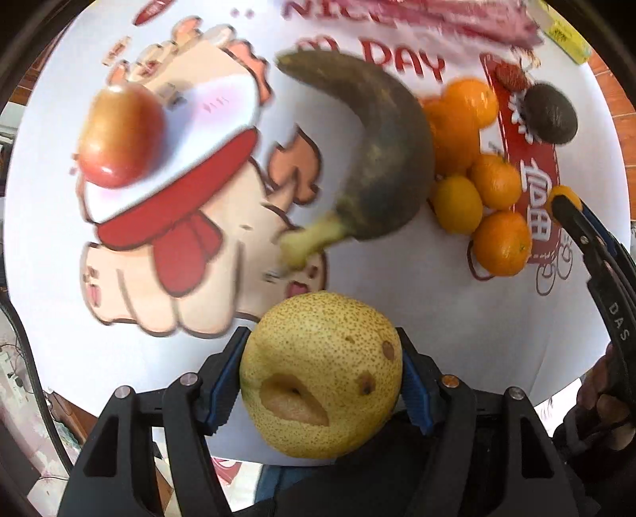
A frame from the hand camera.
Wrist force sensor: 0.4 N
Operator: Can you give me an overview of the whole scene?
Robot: A wide-angle view looks down on a light tabletop printed with a cartoon animal in a red scarf and some red lettering. A dark banana, a red-yellow fruit, a group of orange and yellow citrus-like fruits and a dark oval fruit are on it. A black gripper with blue pads has a yellow speckled fruit between its jaws, and another gripper reaches in from the right with a hand on it.
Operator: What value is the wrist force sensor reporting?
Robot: The wrist force sensor reads 0.4 N.
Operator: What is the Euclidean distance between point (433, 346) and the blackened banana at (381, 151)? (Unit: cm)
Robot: 14.0 cm.
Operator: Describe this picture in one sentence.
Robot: A gripper holds a yellow speckled pear-like fruit above a white table with a cartoon print, where several other fruits are laid out.
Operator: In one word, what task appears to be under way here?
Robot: Grasping
